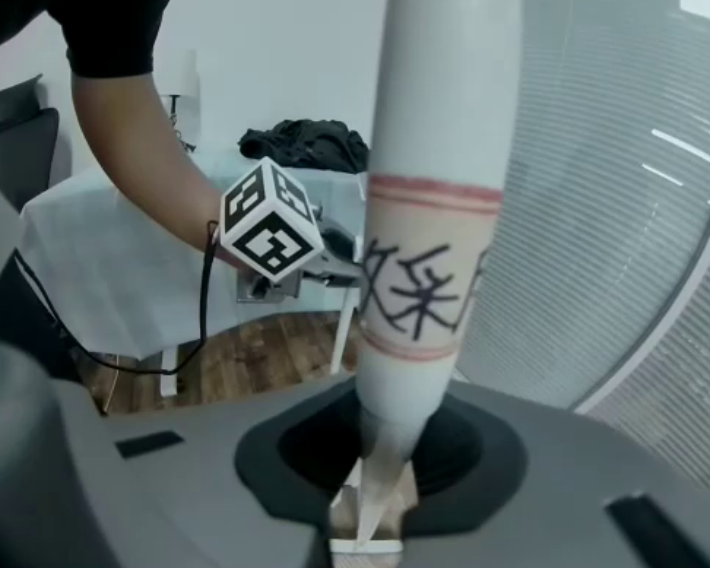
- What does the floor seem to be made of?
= The floor looks like brown wood or wood-look planks.
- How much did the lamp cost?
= Can't tell from the photo.
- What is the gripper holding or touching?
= It seems to be holding a white, brush-like object with red bands and dark written characters.
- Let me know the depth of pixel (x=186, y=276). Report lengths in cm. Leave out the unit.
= 46.1
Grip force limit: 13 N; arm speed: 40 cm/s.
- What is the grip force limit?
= 13 N
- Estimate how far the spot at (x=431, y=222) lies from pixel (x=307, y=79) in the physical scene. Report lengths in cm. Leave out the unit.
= 108.6
